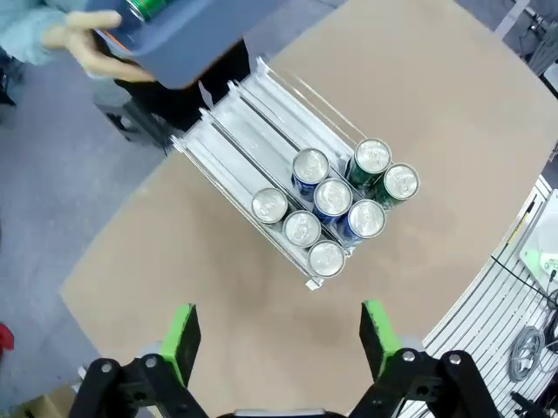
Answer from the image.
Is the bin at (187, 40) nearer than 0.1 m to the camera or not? no
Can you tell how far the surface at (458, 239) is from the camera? The surface at (458, 239) sits about 52.8 cm away.
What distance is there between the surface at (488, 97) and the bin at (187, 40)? 62.0 cm
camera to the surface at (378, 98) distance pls Roughly 57.1 cm.
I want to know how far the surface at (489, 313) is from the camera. Close to 62.4 cm.
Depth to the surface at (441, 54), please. I'd say 57.4 cm.
